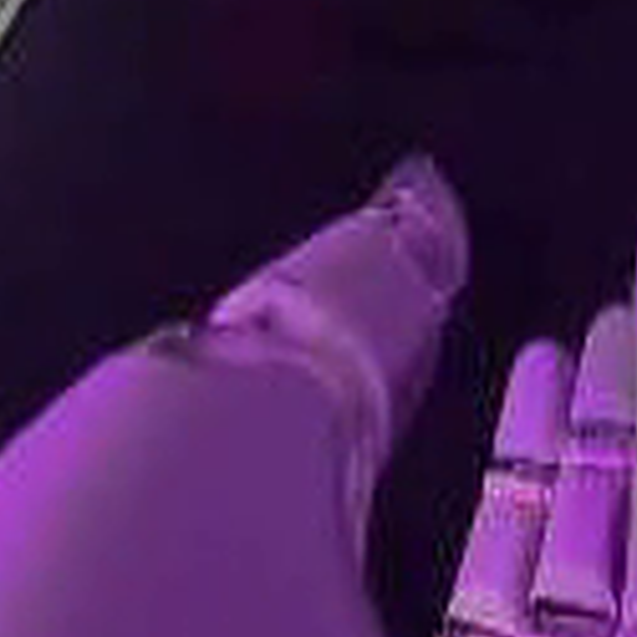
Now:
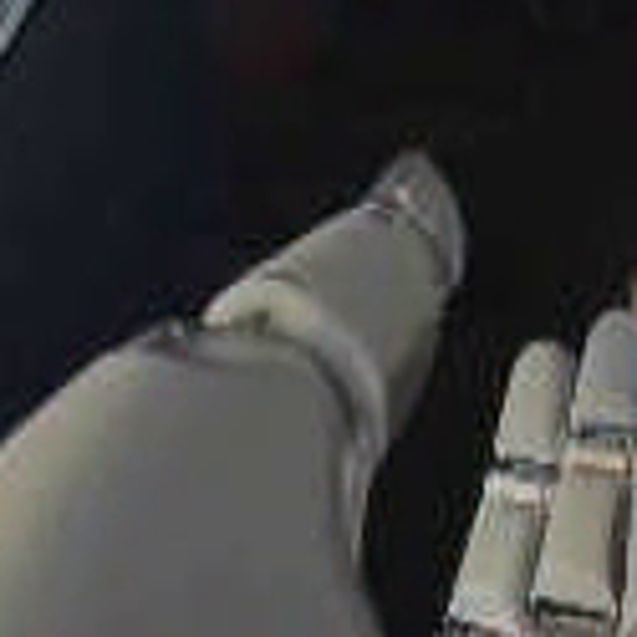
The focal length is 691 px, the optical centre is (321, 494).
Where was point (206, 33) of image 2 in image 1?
out of view
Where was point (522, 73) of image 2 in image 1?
[540, 36]
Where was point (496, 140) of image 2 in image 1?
[513, 100]
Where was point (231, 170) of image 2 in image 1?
[251, 124]
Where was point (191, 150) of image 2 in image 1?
[211, 103]
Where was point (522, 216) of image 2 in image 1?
[537, 175]
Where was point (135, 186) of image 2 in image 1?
[155, 137]
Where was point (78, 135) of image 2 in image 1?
[99, 87]
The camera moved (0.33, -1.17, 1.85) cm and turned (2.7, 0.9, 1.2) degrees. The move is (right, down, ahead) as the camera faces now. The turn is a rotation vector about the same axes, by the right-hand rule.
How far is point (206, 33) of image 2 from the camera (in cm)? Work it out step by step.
Same point in image 1: out of view, so can't triangulate
Depth ~ 107.7 cm
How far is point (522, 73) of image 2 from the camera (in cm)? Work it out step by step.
Same point in image 1: (540, 36)
Lens distortion: too large to triangulate
Depth ~ 81.4 cm
